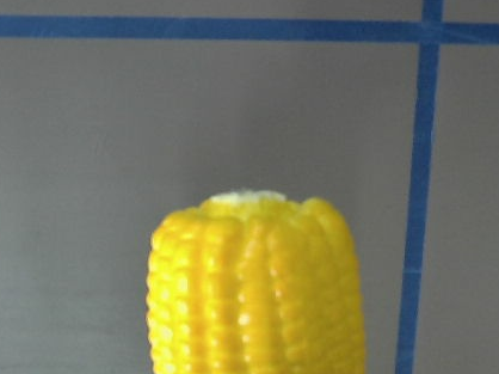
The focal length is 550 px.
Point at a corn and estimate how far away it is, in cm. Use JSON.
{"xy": [257, 337], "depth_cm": 11.7}
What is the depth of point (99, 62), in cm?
25.5
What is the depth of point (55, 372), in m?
0.286
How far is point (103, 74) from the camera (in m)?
0.256
